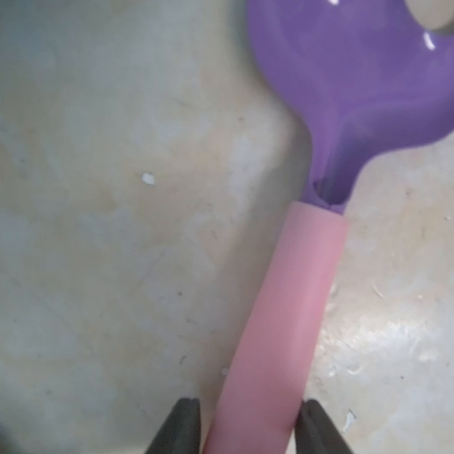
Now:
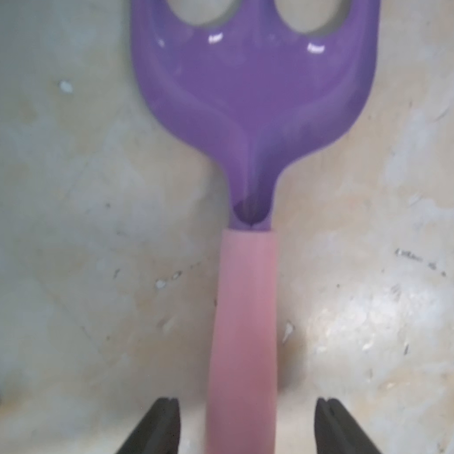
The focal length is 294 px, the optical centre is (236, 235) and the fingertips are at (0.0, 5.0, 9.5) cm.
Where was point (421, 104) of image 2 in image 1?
out of view
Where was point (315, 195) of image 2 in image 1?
[386, 291]
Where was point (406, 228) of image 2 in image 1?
out of view
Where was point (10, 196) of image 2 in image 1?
[82, 280]
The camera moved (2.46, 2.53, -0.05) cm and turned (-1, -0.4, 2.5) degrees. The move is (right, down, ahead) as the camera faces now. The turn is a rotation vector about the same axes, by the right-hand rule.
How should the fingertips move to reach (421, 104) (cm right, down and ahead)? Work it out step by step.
In image 1: out of view, so can't triangulate
Depth: about 9.3 cm
Right of the camera: about 5.9 cm
Down from the camera: about -3.9 cm
From the fingertips = (right, down, depth) - fingertips = (5.9, -3.9, 9.3) - (0.0, 5.0, 9.5) = (5.9, -8.9, -0.2) cm
Between the fingers? no
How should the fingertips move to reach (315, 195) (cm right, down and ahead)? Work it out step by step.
In image 1: (386, 291)
Lens distortion: small, but non-square pixels can throw off triangulation
Depth: about 9.7 cm
Right of the camera = (x - centre x) * depth / focal length = (315 - 236) * 9.7 / 294 = 2.6 cm
Down from the camera = (y - centre y) * depth / focal length = (195 - 235) * 9.7 / 294 = -1.3 cm
From the fingertips = (right, down, depth) - fingertips = (2.6, -1.3, 9.7) - (0.0, 5.0, 9.5) = (2.6, -6.3, 0.2) cm
Between the fingers? no
